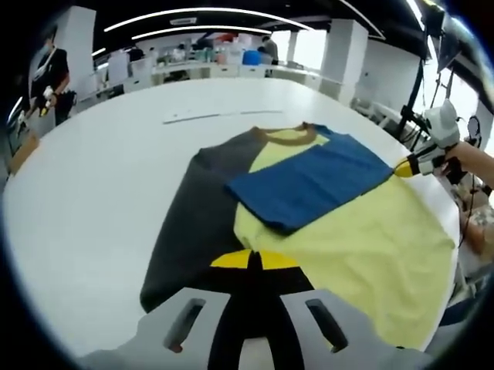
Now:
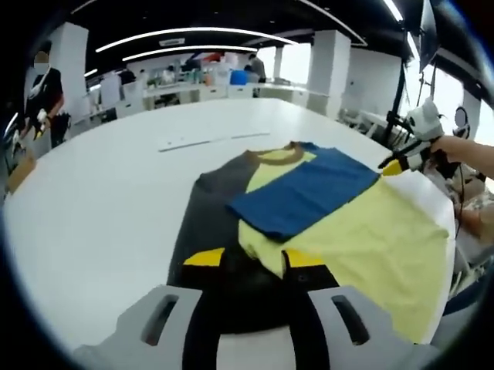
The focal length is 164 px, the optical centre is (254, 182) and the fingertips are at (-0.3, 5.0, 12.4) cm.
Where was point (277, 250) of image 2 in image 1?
[276, 244]
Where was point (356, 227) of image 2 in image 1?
[368, 224]
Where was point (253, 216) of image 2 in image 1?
[254, 200]
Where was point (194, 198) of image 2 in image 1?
[190, 174]
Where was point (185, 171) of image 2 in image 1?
[186, 145]
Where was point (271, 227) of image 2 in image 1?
[272, 216]
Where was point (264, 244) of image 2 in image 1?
[261, 235]
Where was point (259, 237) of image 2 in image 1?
[257, 226]
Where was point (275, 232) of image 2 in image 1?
[276, 222]
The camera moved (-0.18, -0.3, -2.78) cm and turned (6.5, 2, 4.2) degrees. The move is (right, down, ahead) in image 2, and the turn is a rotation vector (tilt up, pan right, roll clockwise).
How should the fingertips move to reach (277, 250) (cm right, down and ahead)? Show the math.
Match in image 1: (276, 244)
Lens distortion: too large to triangulate
Depth ≈ 15.3 cm
Right of the camera ≈ 2.3 cm
Down from the camera ≈ 6.8 cm
Offset = (right, down, depth) - fingertips = (2.3, 6.8, 15.3) - (-0.3, 5.0, 12.4) = (2.6, 1.8, 2.9) cm
Would the fingertips close on that exact spot? no
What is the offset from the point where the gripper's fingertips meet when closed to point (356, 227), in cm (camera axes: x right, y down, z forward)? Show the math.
Match in image 1: (368, 224)
Lens distortion: too large to triangulate
Depth ≈ 18.3 cm
Right of the camera ≈ 13.6 cm
Down from the camera ≈ 6.1 cm
Offset = (right, down, depth) - fingertips = (13.6, 6.1, 18.3) - (-0.3, 5.0, 12.4) = (13.9, 1.1, 5.9) cm
Would the fingertips close on that exact spot? no
